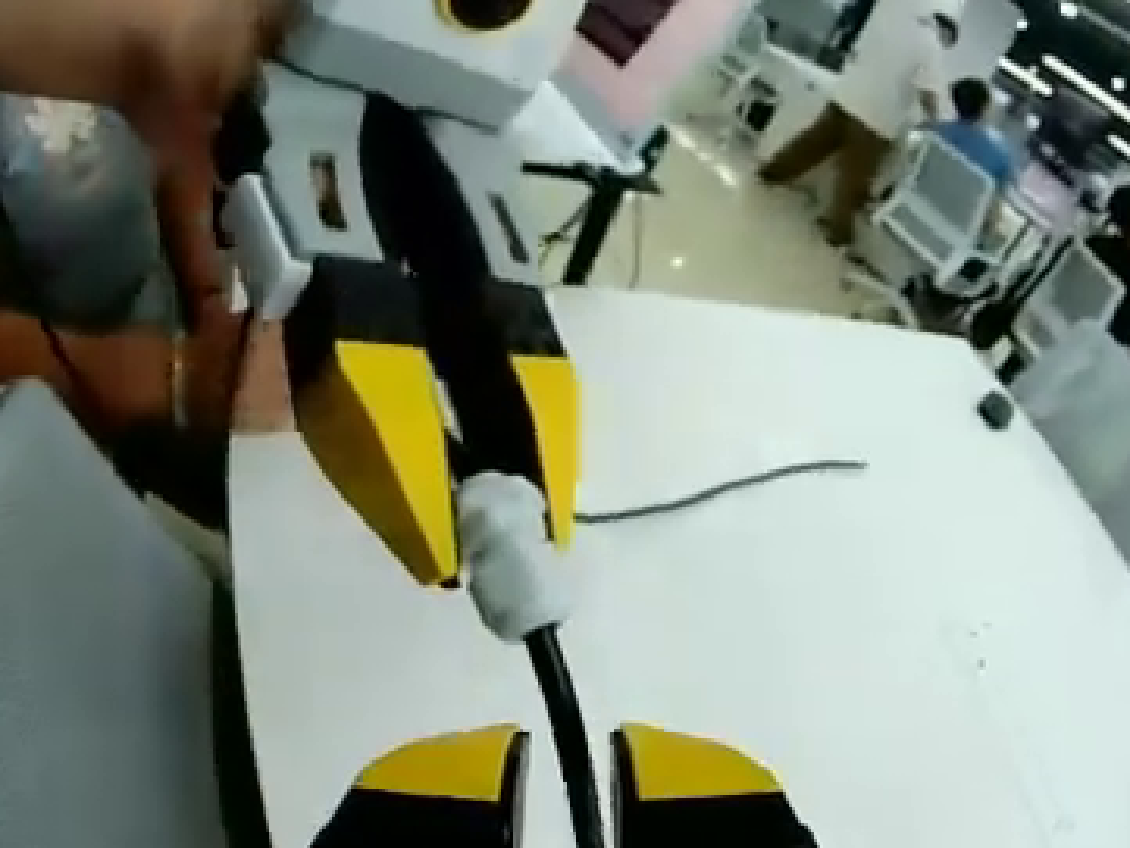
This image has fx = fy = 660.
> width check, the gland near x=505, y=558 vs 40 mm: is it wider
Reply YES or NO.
NO
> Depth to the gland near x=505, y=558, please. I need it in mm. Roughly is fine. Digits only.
124
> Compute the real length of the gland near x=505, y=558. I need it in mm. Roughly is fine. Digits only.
33
